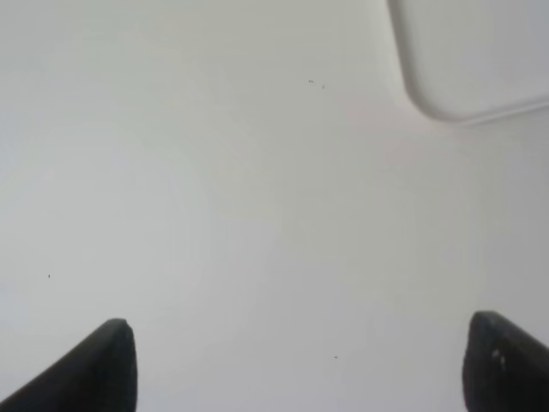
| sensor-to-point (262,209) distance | 36.2 cm |
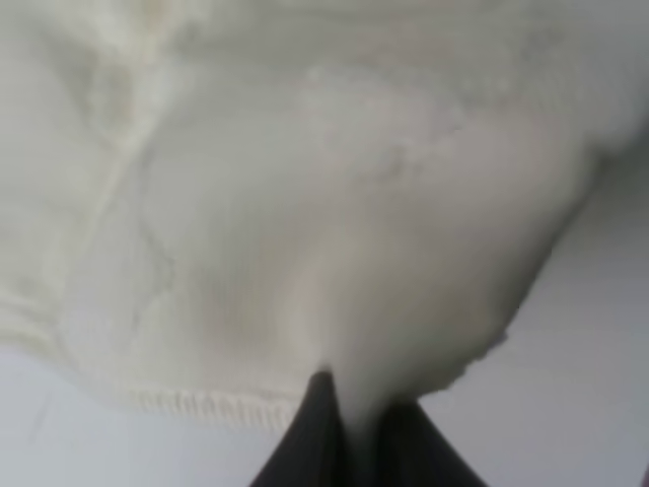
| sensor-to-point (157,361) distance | 17.6 cm |
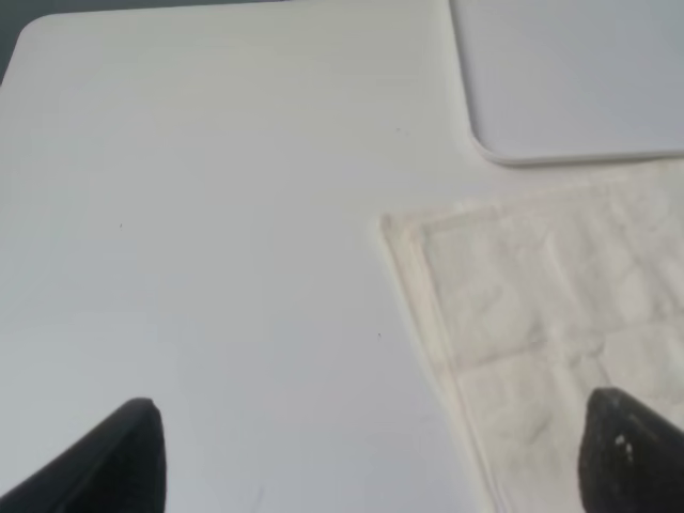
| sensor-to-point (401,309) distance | 43.5 cm |
